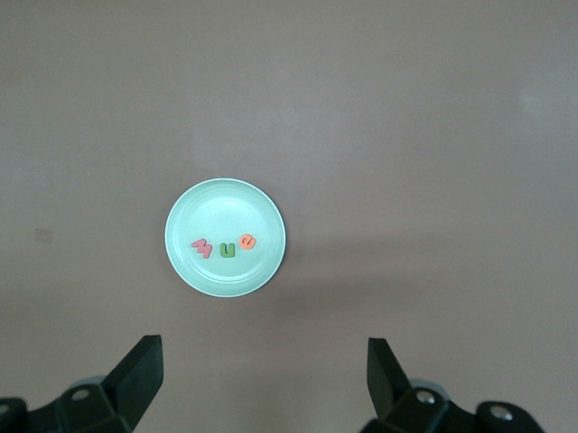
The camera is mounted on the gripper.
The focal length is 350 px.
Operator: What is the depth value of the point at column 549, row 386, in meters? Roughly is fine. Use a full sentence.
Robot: The z-distance from the camera to the point at column 549, row 386 is 0.62 meters.
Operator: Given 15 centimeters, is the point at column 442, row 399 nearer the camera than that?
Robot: yes
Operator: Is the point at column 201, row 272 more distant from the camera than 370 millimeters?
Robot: yes
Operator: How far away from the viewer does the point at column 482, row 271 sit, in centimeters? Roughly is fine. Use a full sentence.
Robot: Along the camera's viewing axis, the point at column 482, row 271 is 60 centimeters out.
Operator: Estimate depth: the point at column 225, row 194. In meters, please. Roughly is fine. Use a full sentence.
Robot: The point at column 225, row 194 has a depth from the camera of 0.59 meters.
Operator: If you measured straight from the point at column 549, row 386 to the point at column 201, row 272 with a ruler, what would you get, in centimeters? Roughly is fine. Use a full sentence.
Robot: The straight-line distance between the point at column 549, row 386 and the point at column 201, row 272 is 65 centimeters.
